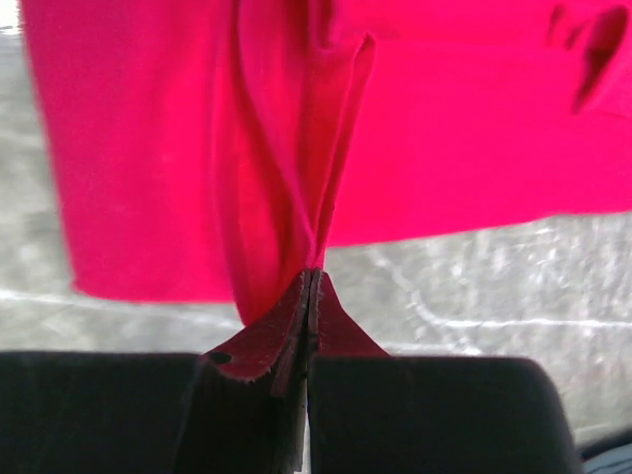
<question>Compared with the surface at <120, 169>, is the surface at <384, 243> farther from the camera? Reply YES or NO.</question>
<answer>YES</answer>
<question>Compared with the surface at <206, 83>, is the surface at <338, 171> farther from the camera? Reply YES or NO.</question>
<answer>YES</answer>
<question>Compared with the surface at <448, 276>, is the surface at <328, 227> farther from the camera? Reply YES or NO.</question>
<answer>NO</answer>
<question>i need the depth for the surface at <162, 20></question>
<answer>about 18 cm</answer>
<question>Measure the straight-line distance from the surface at <338, 171> to the surface at <328, 227>.</question>
<answer>about 3 cm</answer>
